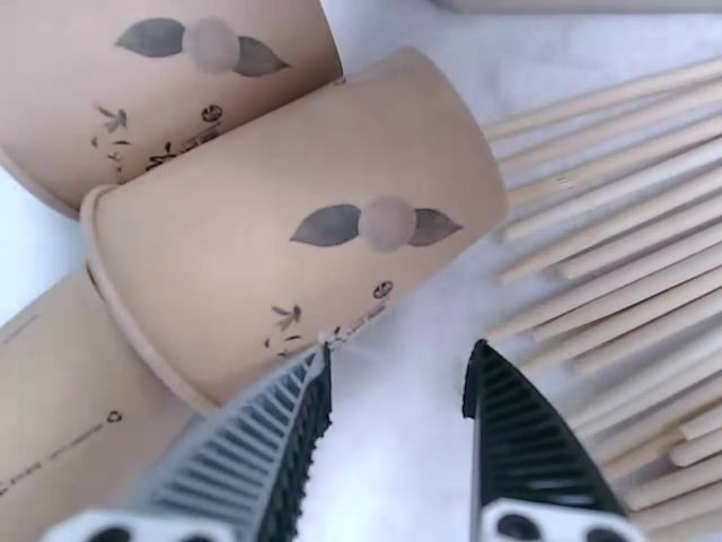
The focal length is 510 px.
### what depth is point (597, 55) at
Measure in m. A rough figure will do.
Somewhere near 0.16 metres.

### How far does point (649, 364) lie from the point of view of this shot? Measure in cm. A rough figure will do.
I'd say 15 centimetres.

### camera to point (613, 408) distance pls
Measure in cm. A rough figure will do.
It's roughly 15 centimetres from the lens.

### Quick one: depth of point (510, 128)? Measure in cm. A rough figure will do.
16 centimetres or so.

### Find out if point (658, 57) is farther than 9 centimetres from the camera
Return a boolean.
true

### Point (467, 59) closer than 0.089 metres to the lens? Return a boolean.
false

